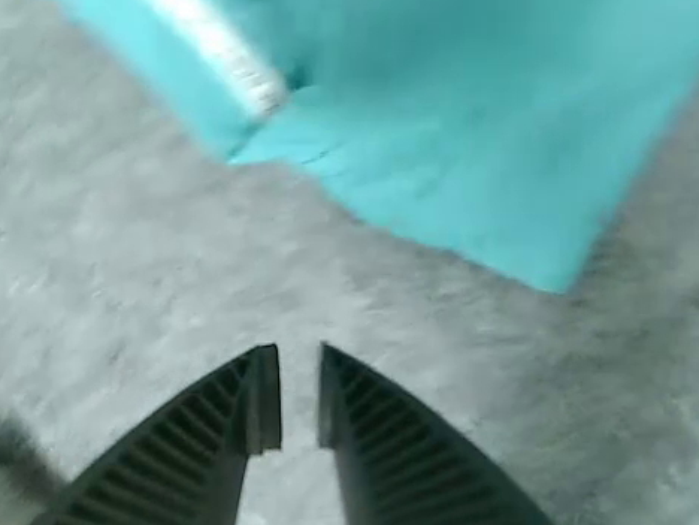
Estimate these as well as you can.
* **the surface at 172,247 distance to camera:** 20.9 cm
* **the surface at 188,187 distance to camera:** 20.3 cm
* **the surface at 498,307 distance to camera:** 21.8 cm
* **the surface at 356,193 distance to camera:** 19.4 cm
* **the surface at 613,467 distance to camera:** 23.4 cm
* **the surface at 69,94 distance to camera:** 19.4 cm
